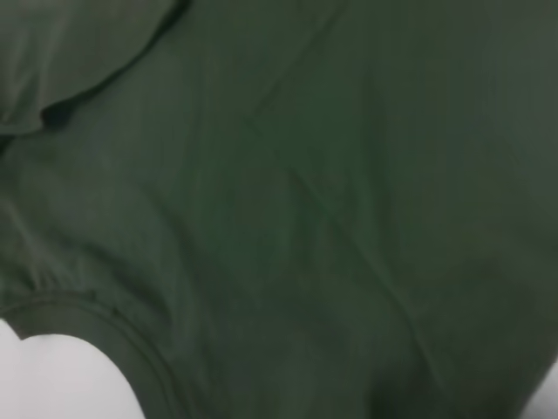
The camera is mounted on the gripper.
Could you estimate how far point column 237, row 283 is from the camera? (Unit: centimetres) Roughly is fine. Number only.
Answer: 26
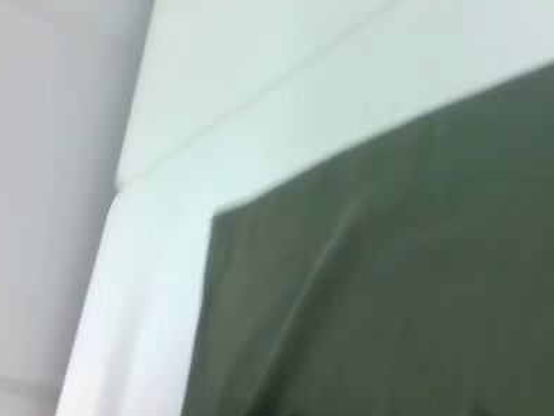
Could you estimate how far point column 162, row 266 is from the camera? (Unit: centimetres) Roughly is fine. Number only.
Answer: 75
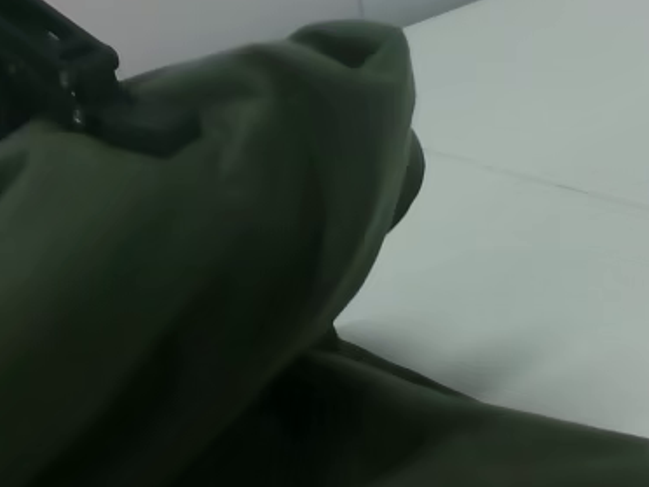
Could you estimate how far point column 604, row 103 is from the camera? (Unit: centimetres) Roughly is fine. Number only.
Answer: 75
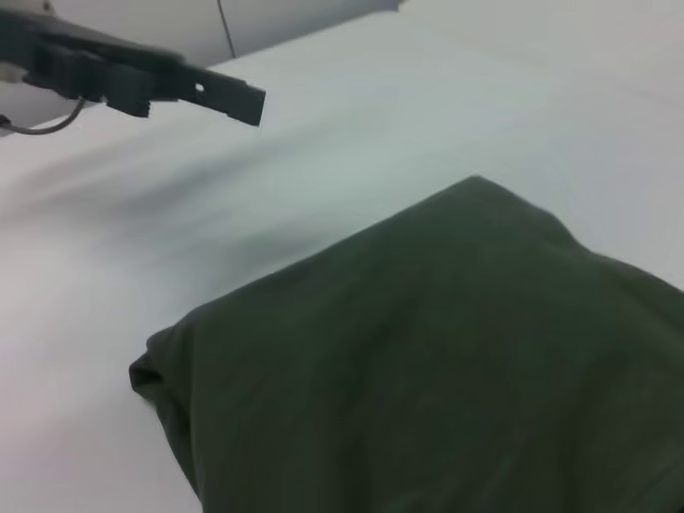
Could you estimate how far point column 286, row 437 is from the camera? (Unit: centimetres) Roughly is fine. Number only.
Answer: 27
